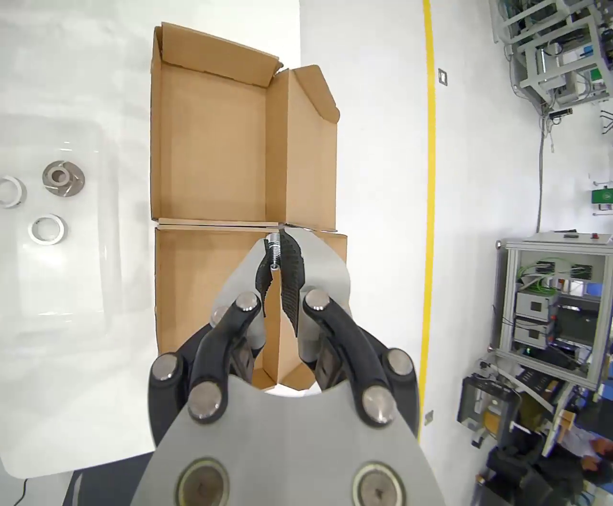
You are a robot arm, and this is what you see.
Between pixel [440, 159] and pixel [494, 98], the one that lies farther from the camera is pixel [494, 98].
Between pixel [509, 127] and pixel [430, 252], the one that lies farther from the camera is pixel [509, 127].
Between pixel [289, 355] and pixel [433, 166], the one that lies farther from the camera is pixel [433, 166].
